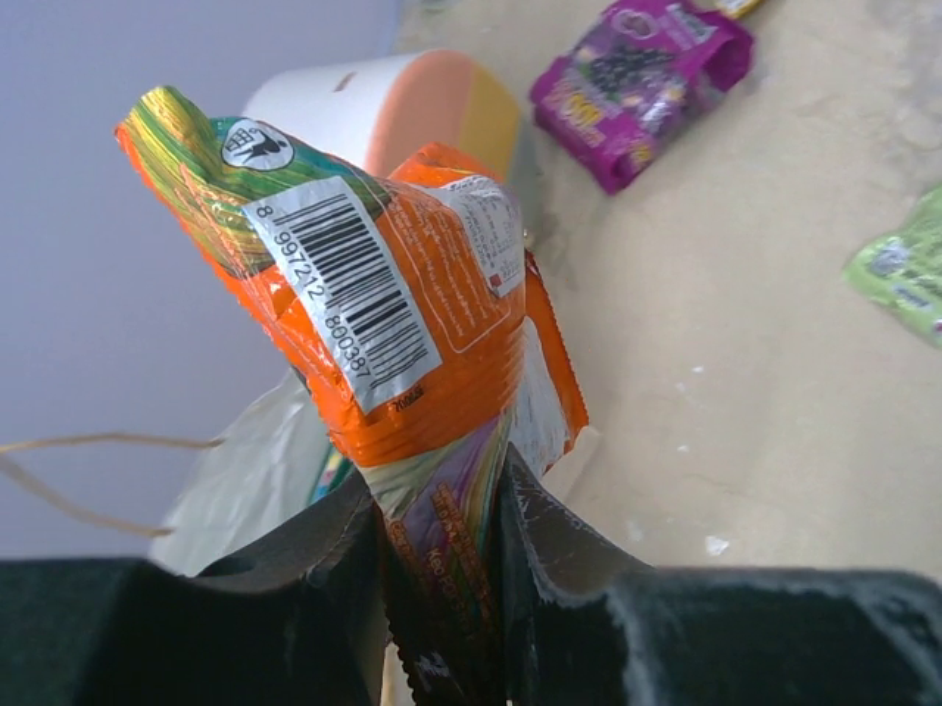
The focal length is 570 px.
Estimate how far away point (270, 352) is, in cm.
71.2
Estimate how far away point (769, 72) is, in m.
0.510
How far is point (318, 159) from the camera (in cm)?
9.5
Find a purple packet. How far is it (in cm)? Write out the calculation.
Position in the image: (655, 62)
Edge pixels: (592, 28), (689, 124)
Apparent size = √((689 - 592)² + (124 - 28)²) = 136 px
Physical size ≈ 13.2 cm
Distance = focal length × physical size / apparent size = 570 × 13.2 / 136 = 55.3 cm
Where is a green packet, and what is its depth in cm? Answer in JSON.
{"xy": [898, 271], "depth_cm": 43.6}
